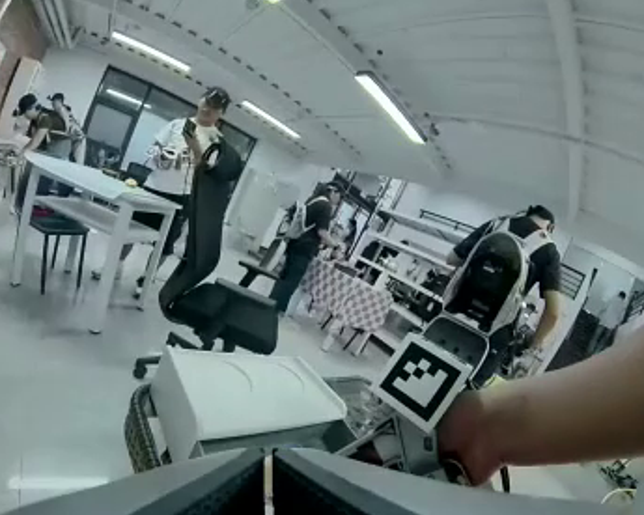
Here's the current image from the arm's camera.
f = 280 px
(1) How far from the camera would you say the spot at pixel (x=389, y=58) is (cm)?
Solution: 264.4
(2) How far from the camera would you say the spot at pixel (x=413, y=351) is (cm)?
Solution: 23.1
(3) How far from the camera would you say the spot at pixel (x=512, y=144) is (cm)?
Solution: 292.4
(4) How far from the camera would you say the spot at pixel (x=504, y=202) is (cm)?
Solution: 397.0
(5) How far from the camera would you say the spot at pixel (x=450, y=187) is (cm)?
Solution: 466.2
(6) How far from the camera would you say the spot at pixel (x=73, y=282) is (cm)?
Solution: 151.8
